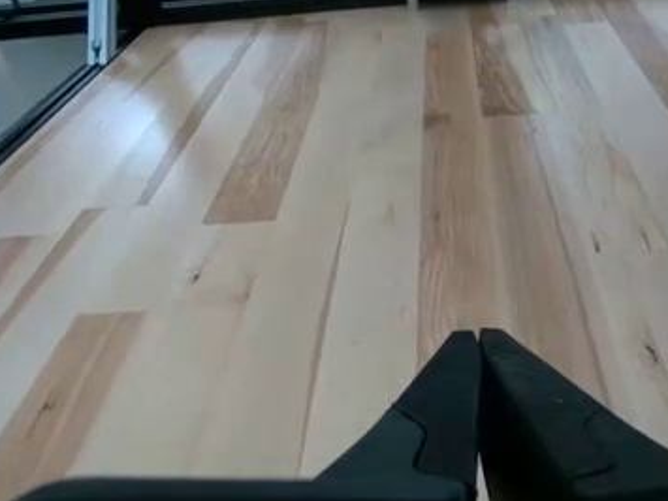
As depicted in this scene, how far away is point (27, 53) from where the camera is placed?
712 mm

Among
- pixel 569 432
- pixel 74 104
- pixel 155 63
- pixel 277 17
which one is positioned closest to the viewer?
pixel 569 432

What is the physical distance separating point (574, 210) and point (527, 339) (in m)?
0.106

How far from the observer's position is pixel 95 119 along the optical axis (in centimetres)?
54.0

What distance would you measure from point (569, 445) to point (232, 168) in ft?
1.285

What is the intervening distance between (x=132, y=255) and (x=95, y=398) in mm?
105

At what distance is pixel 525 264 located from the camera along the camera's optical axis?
1.001 ft

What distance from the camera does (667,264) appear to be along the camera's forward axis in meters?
0.286

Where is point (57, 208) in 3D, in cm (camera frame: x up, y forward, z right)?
(2.7, 42.9, -17.7)

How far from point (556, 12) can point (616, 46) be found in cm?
10.6

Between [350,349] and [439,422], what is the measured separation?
21.5 cm

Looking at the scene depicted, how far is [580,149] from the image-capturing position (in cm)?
38.3

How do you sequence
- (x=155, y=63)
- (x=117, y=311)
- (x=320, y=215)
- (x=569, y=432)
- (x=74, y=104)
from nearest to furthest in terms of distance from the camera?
(x=569, y=432) < (x=117, y=311) < (x=320, y=215) < (x=74, y=104) < (x=155, y=63)

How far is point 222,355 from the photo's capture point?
29.3 centimetres

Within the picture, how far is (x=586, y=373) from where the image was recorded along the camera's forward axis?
24.5cm

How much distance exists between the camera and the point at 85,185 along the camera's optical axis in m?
0.447

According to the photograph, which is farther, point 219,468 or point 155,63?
point 155,63

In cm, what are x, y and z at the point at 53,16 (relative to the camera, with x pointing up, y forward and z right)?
(26.7, 75.3, -31.4)

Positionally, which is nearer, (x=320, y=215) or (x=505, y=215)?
(x=505, y=215)

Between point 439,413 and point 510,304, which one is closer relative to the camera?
point 439,413

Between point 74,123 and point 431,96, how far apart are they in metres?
0.294

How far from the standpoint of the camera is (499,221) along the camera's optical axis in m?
0.338

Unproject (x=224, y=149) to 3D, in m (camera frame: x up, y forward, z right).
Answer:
(0.073, 0.460, -0.076)
